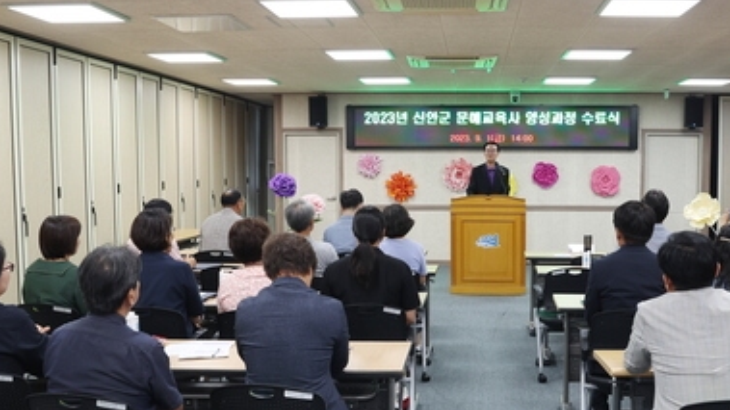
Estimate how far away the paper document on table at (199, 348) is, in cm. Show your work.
Endpoints: (164, 347), (232, 346)
Physical span ≈ 30.0 cm
Span in the image = √((232 − 164)² + (347 − 346)²) = 68 px
Focal length ≈ 730 px
Depth = focal length × physical span ÷ span in the image = 730 × 30.0 ÷ 68 = 322.1 cm
